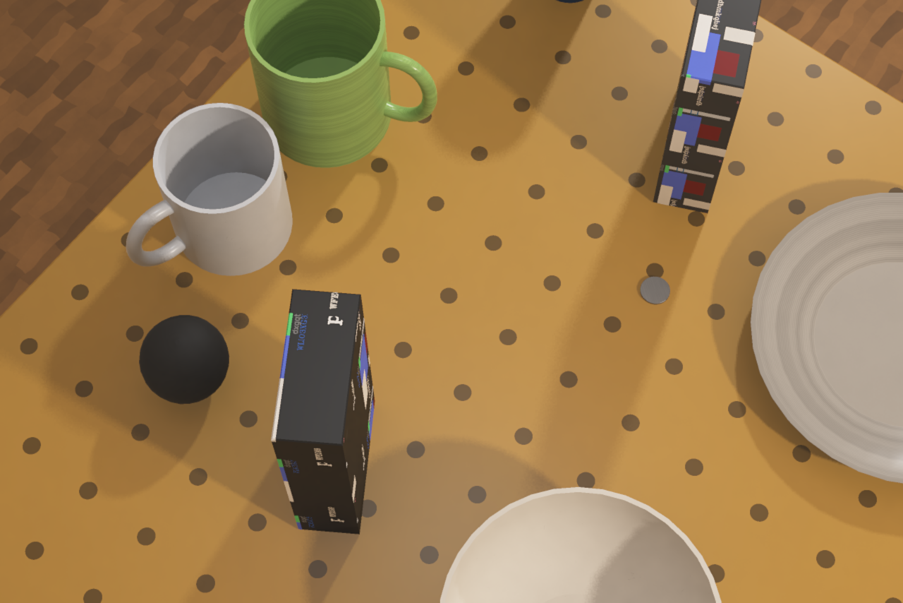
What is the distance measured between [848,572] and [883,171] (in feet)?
0.938

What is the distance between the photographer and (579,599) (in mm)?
1023

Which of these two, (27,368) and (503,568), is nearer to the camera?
(503,568)

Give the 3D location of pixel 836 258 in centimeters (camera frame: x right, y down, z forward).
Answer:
(25.6, -2.8, 111.2)

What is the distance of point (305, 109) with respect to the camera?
1.082m

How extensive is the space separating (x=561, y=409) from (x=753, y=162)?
0.228 metres

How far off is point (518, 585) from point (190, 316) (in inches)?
10.46

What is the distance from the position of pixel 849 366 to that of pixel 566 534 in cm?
22.4

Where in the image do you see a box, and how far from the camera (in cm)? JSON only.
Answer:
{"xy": [324, 411], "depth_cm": 90.0}

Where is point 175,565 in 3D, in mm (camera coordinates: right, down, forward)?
(-171, 164, 1037)

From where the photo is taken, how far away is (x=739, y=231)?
1.130m

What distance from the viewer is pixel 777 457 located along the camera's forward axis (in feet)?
3.490

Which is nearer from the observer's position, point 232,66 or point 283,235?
point 283,235

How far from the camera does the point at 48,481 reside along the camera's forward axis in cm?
106.0

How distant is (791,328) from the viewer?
1.090 metres

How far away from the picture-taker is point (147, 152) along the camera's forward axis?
6.498 ft

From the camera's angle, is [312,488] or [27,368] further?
[27,368]

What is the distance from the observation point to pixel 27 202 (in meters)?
1.954
